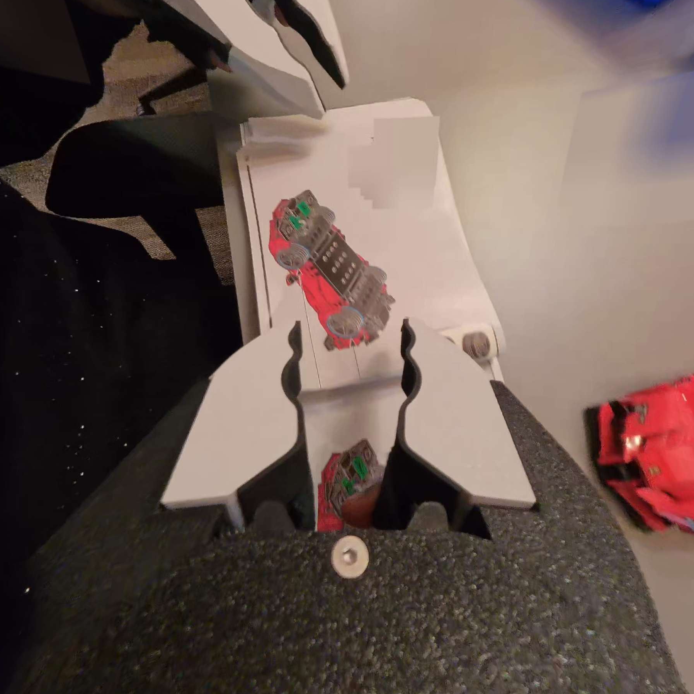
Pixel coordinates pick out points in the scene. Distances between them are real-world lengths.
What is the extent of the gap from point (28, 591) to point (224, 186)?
0.244 m

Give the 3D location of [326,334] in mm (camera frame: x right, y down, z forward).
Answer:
(-11, -7, 163)

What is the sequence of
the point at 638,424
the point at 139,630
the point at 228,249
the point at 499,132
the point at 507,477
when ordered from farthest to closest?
the point at 228,249
the point at 499,132
the point at 638,424
the point at 507,477
the point at 139,630

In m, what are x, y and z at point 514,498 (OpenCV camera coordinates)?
(0.034, 0.031, 0.062)

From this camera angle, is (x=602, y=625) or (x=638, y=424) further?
(x=638, y=424)

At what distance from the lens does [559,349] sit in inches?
7.10

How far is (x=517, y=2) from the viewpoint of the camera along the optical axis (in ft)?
0.806

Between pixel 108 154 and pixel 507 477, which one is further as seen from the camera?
pixel 108 154

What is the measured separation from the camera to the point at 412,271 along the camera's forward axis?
0.181m

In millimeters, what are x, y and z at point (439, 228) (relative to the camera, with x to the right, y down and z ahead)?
(59, -76, 196)

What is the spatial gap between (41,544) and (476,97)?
1.252 ft

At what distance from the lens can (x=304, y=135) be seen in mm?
217

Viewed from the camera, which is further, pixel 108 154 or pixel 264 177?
pixel 108 154

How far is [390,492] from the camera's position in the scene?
0.154 m

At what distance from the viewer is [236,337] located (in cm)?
23.0

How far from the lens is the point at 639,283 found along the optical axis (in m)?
0.188

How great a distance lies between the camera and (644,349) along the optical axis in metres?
0.179

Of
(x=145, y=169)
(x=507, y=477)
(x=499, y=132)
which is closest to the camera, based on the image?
(x=507, y=477)

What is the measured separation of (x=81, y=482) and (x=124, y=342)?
0.258ft

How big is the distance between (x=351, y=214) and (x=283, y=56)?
8.7cm

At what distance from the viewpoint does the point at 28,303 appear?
18.0 cm

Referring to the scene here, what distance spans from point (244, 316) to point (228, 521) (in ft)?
0.457

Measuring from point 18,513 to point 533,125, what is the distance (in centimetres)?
38.5
